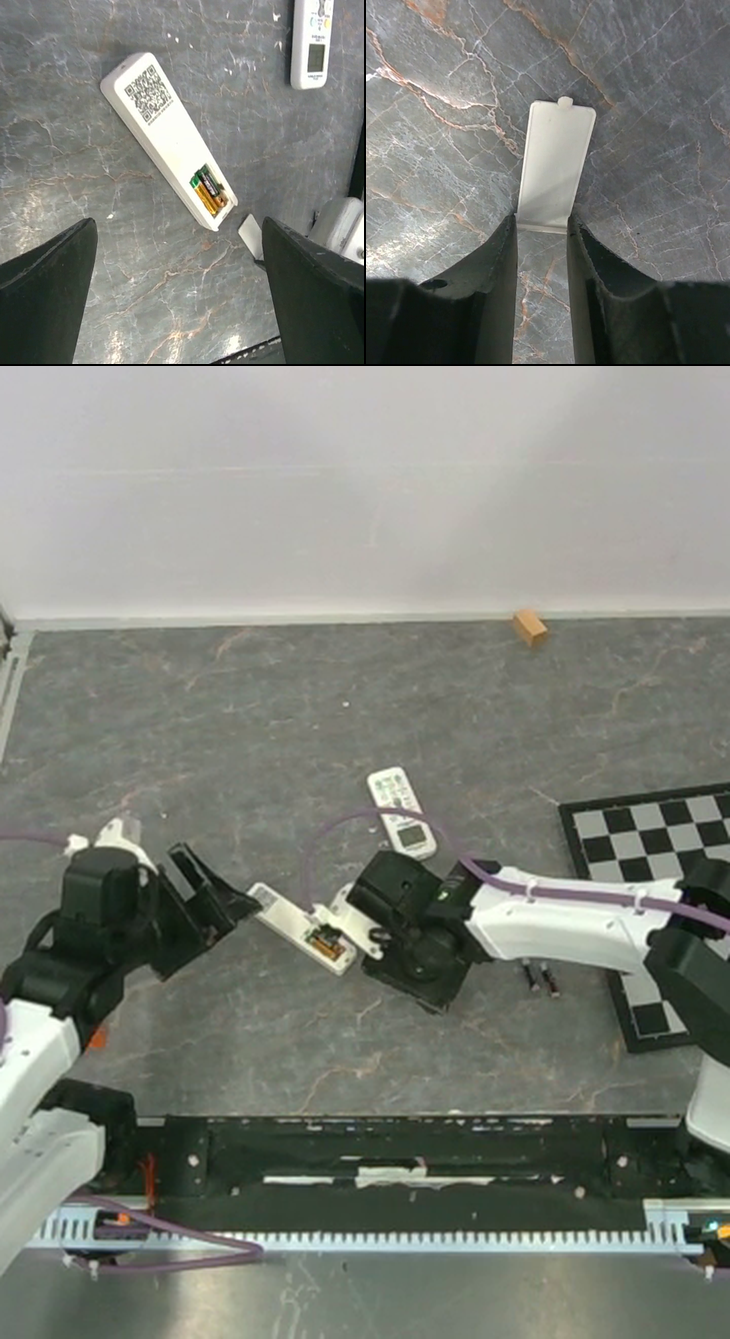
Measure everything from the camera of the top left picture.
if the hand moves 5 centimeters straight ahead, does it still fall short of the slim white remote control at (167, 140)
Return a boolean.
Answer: True
